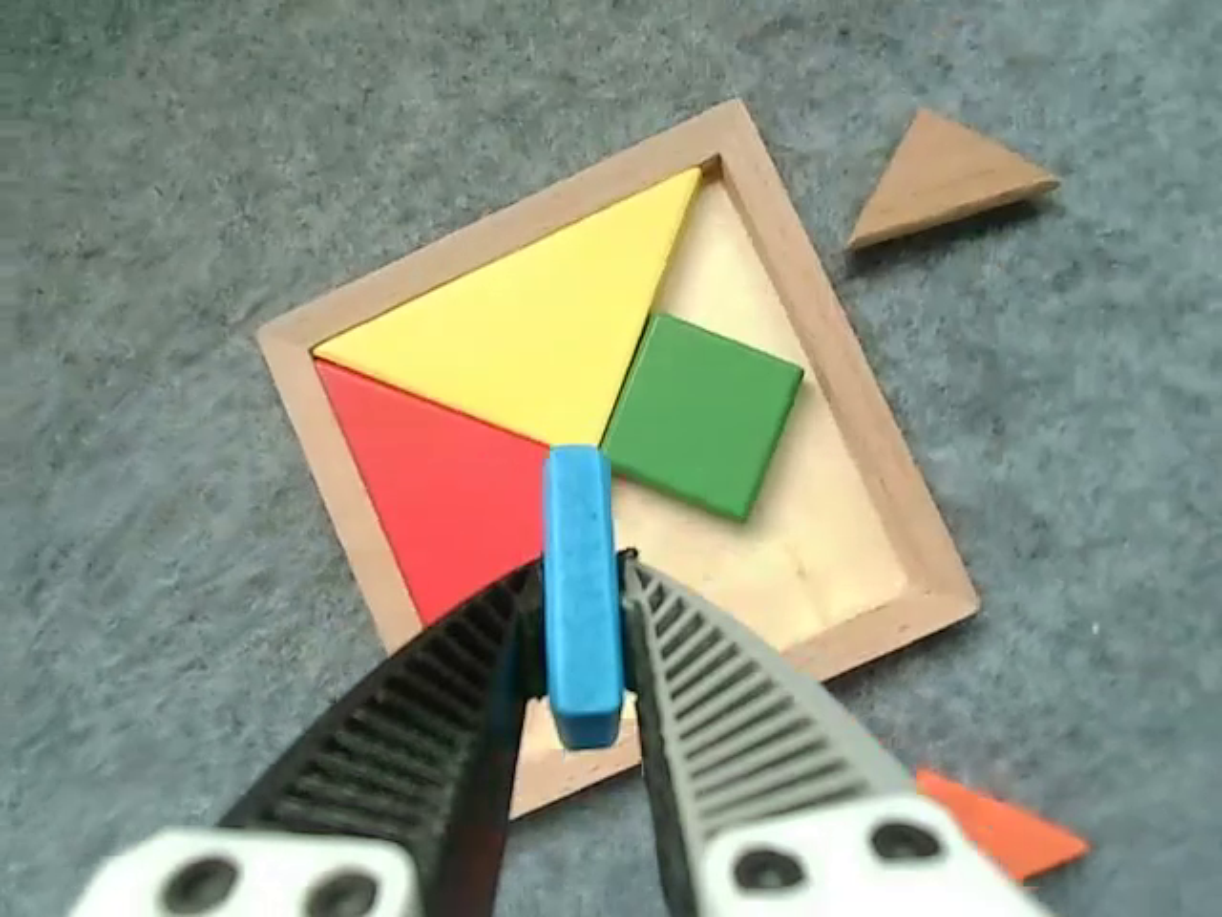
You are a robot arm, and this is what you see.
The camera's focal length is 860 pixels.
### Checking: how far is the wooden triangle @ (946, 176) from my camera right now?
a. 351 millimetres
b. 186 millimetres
b. 186 millimetres

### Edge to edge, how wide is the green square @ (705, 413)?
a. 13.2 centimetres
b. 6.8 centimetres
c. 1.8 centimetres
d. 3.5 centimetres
d. 3.5 centimetres

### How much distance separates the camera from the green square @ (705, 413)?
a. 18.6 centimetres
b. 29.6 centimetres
a. 18.6 centimetres

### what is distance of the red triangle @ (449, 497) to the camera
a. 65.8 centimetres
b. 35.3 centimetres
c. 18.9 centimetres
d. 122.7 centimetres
c. 18.9 centimetres

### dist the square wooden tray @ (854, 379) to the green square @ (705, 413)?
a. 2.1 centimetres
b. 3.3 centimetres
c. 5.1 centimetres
b. 3.3 centimetres

